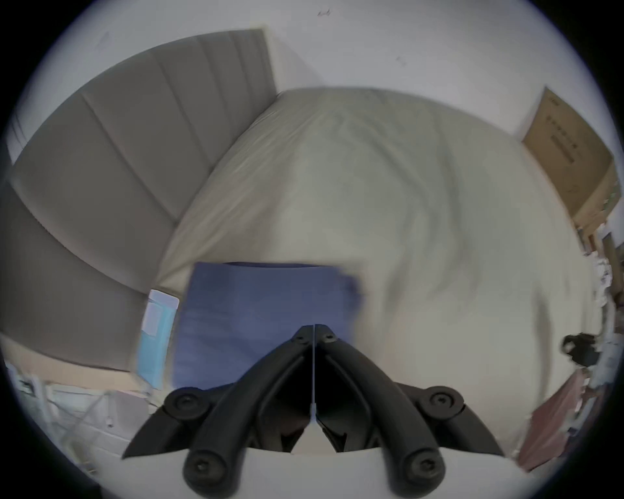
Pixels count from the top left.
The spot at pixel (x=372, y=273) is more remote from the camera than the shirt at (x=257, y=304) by 4 cm.
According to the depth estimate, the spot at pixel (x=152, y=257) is 26 cm from the camera.
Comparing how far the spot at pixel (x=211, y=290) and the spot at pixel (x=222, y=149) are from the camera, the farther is the spot at pixel (x=222, y=149).
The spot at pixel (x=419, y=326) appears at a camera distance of 20 cm.
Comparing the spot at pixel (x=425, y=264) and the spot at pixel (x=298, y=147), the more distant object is the spot at pixel (x=298, y=147).
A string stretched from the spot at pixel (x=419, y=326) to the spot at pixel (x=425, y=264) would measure 9 cm.
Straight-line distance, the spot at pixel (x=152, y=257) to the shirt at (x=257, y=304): 25 cm.
